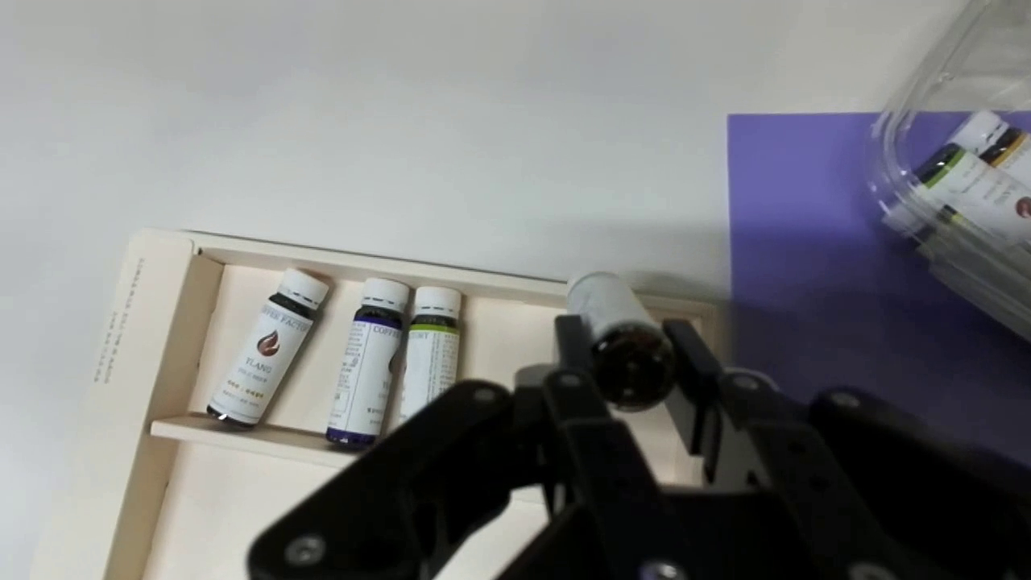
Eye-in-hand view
The light wooden tray at (x=184, y=484) is fixed in place; which horizontal direction should the slim whitish vial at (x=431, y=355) be shifted to reach it? -> Left.
With the bottle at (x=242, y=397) as the reference, is the slim whitish vial to its left or right in the image? -> Right.
Does the bottle have a width smaller than 4.7 centimeters? -> Yes.
Vertically in the frame, which direction is the light wooden tray at (x=184, y=484) from the slim whitish vial: down or up? -> Down.
